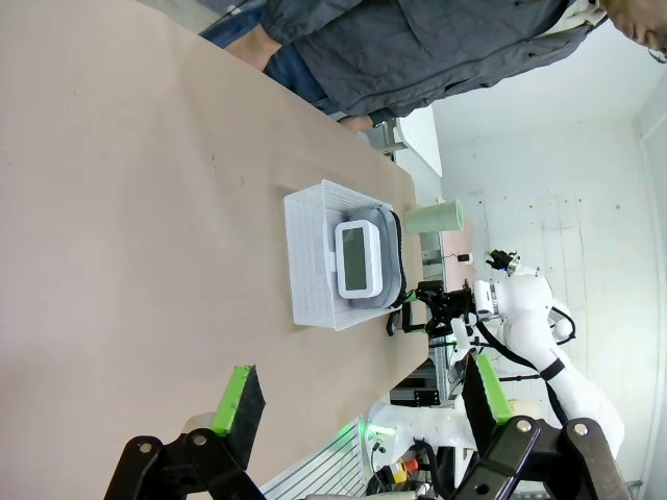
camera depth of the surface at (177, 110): 389 mm
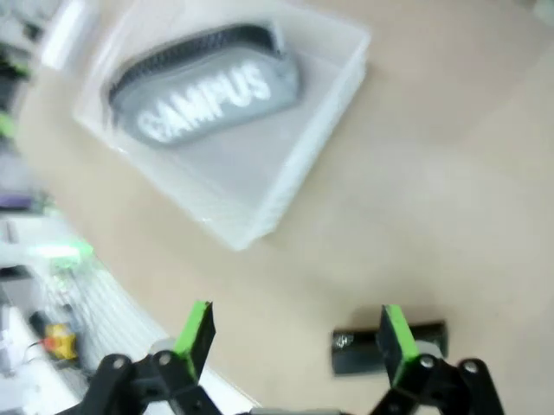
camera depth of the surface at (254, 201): 335 mm
